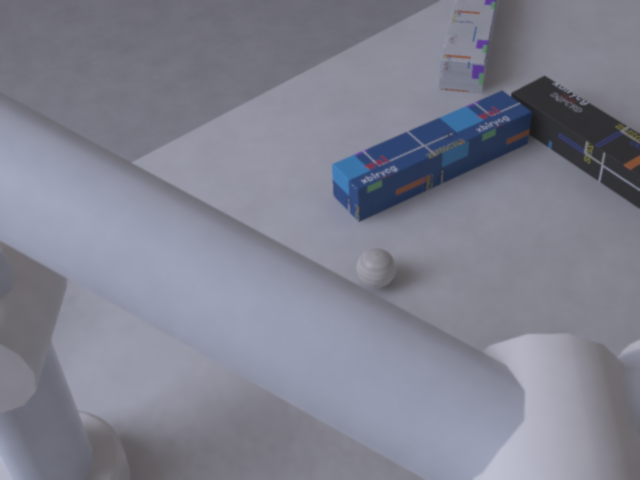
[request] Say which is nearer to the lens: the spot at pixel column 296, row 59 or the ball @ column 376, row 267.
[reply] ball @ column 376, row 267
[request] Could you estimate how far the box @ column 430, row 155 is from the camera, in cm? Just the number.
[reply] 87.4
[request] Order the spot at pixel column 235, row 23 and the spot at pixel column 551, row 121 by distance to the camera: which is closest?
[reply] spot at pixel column 551, row 121
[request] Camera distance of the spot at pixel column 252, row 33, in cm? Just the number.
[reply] 237.8
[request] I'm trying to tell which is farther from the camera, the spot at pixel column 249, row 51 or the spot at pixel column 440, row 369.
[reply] spot at pixel column 249, row 51
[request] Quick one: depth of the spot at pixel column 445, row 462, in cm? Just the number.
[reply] 36.5
